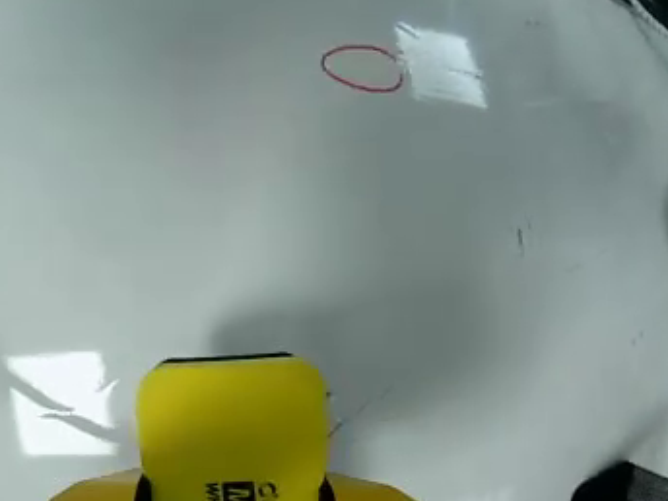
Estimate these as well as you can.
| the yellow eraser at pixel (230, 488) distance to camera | 8.1 centimeters |
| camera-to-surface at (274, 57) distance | 17.8 centimeters |
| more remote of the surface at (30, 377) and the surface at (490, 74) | The surface at (490, 74) |
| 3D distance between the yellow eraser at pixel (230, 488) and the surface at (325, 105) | 15.8 centimeters |
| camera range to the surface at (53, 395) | 13.2 centimeters |
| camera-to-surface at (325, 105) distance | 18.1 centimeters |
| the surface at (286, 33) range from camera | 18.2 centimeters |
